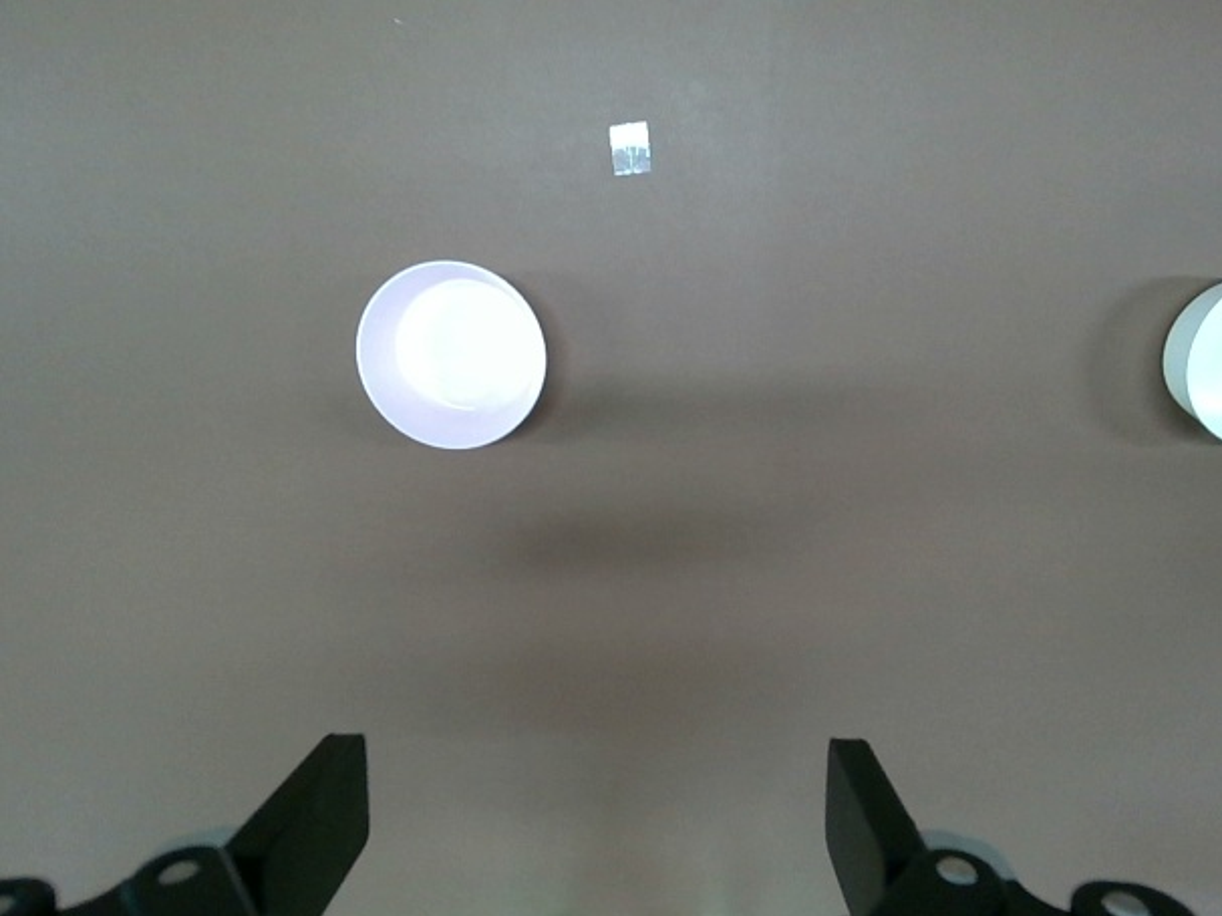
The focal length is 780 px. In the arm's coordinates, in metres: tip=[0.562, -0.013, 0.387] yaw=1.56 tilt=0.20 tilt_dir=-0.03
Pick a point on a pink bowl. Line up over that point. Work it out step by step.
Pink bowl: pixel (453, 355)
Where the gripper would land: (636, 384)
Offset right in the picture ≈ -0.124 m
Offset up in the picture ≈ 0.023 m
Picture right, in the arm's axes = (cos(yaw), sin(yaw)) = (cos(1.56), sin(1.56)) = (0.011, 1.000)
Picture up, in the arm's axes = (-sin(yaw), cos(yaw)) = (-1.000, 0.011)
Move = offset right × picture right + offset up × picture up = -0.124 × (0.011, 1.000) + 0.023 × (-1.000, 0.011) = (-0.024, -0.124) m
New position = tip + move = (0.562, -0.013) + (-0.024, -0.124) = (0.538, -0.137) m
Length of the move = √((-0.024)² + (-0.124)²) = 0.126 m
Lined up before moving (within 0.02 m)? 0.126 ≥ 0.02, so no
